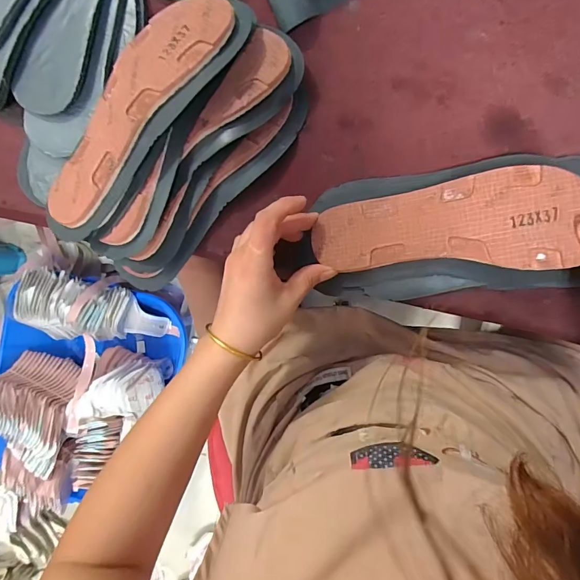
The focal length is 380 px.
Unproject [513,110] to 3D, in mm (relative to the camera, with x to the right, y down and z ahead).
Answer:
(193, -156, 331)

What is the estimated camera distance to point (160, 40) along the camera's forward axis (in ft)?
1.010

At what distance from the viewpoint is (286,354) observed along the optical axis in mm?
466

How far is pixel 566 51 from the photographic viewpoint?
0.323 metres

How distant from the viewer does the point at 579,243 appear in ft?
1.000

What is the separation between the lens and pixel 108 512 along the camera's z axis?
273mm

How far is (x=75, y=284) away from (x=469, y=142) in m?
0.883

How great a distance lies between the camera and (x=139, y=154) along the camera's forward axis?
31.6 centimetres

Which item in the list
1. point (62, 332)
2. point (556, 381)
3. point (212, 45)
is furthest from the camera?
point (62, 332)

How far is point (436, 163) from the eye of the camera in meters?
0.344

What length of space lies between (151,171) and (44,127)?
13.3 centimetres

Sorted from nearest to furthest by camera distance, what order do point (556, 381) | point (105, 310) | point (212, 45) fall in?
point (212, 45) < point (556, 381) < point (105, 310)

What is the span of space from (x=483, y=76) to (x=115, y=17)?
336 mm

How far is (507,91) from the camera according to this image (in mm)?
330

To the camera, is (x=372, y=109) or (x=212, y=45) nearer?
(x=212, y=45)

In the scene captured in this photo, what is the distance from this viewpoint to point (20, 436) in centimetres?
89.1

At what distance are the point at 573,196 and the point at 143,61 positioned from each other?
0.366 meters

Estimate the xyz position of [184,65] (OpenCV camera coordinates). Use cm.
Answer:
(-8.4, -17.9, 29.4)

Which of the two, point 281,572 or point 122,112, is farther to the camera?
point 122,112

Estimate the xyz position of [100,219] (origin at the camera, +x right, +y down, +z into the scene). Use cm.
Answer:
(-16.8, -6.3, 32.6)

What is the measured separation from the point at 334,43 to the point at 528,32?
0.164 m

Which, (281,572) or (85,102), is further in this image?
(85,102)
